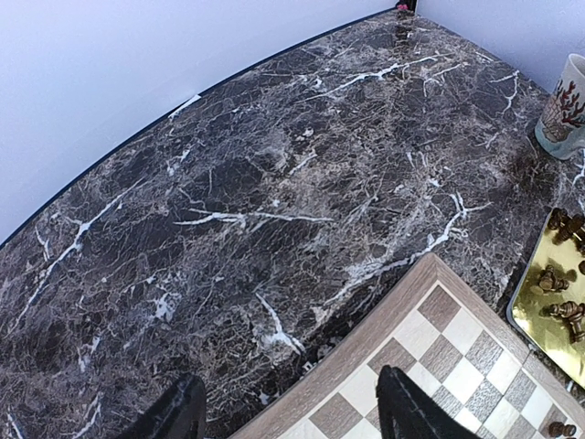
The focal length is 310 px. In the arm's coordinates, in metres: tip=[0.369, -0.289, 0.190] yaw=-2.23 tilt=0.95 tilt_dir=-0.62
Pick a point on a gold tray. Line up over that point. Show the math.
Gold tray: pixel (533, 325)
Where the gripper would land: (300, 387)
Gap right in the picture ≈ 0.242 m
Gap up in the picture ≈ 0.028 m
Picture right, in the arm's axes = (cos(yaw), sin(yaw)) = (cos(-2.23), sin(-2.23)) = (-0.612, -0.790)
Picture up, in the arm's axes = (-sin(yaw), cos(yaw)) = (0.790, -0.612)
Move = gap right × picture right + gap up × picture up = 0.242 × (-0.612, -0.790) + 0.028 × (0.790, -0.612) = (-0.126, -0.208) m
Goal = tip + move = (0.369, -0.289) + (-0.126, -0.208) = (0.243, -0.497) m
Distance to move = √((-0.126)² + (-0.208)²) = 0.243 m
Lined up already (within 0.02 m)? 0.243 ≥ 0.02, so no
